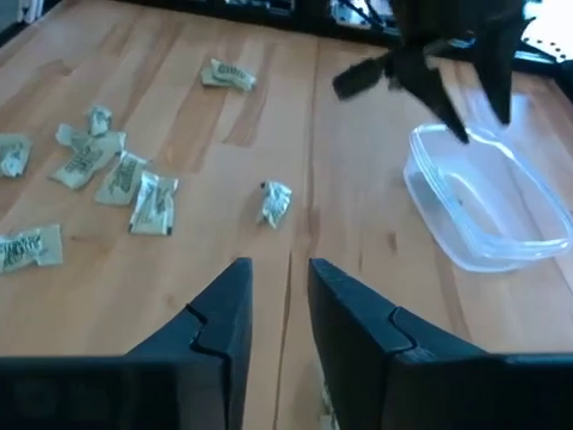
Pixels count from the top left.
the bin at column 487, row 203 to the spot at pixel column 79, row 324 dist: 36 cm
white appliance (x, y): not found
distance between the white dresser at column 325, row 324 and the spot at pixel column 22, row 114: not in the image
